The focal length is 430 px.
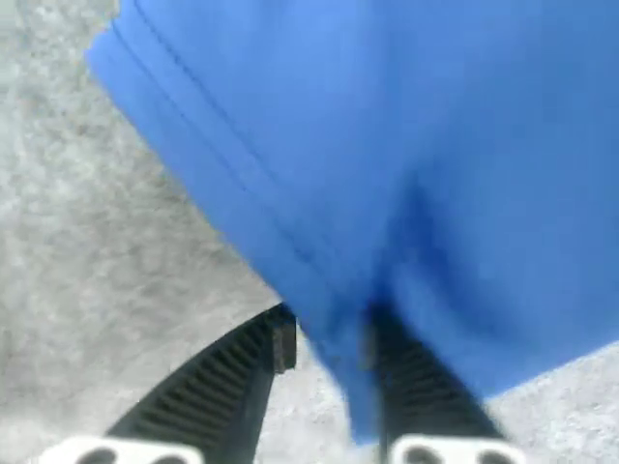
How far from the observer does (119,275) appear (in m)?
0.167

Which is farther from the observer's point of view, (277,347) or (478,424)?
(277,347)

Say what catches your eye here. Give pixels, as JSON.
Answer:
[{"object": "blue shirt", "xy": [387, 145]}]

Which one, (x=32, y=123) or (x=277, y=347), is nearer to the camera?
(x=277, y=347)

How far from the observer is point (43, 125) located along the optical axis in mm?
145

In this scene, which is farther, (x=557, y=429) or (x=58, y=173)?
(x=557, y=429)

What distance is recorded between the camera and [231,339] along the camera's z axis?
0.359 ft

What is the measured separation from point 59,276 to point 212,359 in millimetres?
100

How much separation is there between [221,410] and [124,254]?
0.317ft

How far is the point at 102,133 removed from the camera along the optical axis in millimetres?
146

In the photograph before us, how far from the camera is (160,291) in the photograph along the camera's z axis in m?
0.170

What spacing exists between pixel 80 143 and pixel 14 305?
0.251 feet

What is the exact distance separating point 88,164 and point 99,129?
0.014 meters

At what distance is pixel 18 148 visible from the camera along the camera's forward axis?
0.148 m

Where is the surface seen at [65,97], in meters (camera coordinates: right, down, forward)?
(-0.082, -0.044, 0.141)

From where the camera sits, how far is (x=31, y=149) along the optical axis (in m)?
0.148

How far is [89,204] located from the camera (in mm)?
156

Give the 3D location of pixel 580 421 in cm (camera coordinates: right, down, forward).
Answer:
(11.5, 8.3, 19.1)
